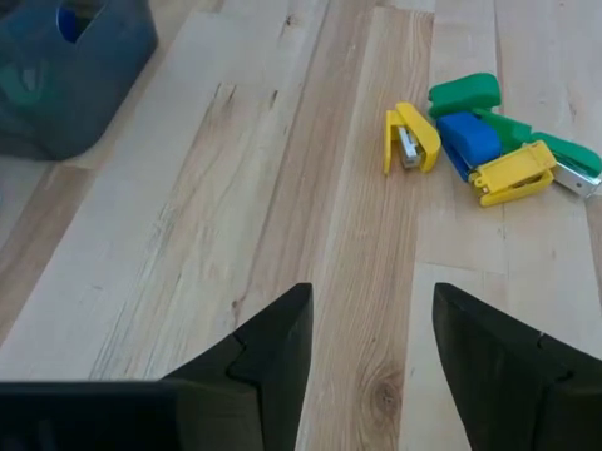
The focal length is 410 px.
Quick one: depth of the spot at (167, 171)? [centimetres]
approximately 23.0 cm
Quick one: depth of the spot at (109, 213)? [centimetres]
approximately 21.8 cm
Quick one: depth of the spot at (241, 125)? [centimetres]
approximately 24.3 cm
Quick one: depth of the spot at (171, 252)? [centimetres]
approximately 20.5 cm
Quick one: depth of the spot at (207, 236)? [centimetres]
approximately 20.8 cm
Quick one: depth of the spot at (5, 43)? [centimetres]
approximately 19.0 cm
